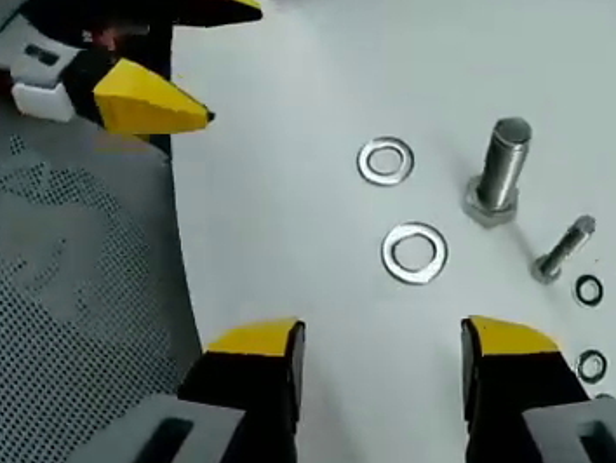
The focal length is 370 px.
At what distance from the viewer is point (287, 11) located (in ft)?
1.11

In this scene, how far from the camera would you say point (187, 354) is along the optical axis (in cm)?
22.6

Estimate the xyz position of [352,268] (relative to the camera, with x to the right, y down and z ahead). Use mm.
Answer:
(24, 21, 202)

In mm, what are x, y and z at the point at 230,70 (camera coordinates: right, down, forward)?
(-76, -144, 310)

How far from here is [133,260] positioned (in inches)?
8.84

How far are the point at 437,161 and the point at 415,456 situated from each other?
0.17 m

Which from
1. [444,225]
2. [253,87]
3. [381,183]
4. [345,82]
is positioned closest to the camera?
[444,225]

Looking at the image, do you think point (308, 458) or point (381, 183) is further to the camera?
point (381, 183)

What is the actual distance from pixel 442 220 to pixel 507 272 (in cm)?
4.8

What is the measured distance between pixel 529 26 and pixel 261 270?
0.31 m

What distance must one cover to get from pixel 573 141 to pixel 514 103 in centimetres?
5.3

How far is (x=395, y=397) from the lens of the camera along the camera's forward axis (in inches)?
6.58

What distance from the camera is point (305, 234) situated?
219mm

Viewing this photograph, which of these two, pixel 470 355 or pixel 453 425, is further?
pixel 453 425

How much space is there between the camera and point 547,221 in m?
0.18

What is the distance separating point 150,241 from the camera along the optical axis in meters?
0.24

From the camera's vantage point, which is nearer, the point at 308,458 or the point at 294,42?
the point at 308,458

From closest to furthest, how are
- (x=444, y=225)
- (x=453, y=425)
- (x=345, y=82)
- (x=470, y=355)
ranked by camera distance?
(x=470, y=355)
(x=453, y=425)
(x=444, y=225)
(x=345, y=82)

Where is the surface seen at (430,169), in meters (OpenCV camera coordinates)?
(0.076, -0.037, 0.215)

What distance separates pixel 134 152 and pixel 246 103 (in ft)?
0.33

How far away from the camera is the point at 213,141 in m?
0.27

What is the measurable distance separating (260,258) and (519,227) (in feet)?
0.50

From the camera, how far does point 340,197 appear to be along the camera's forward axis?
0.732 feet
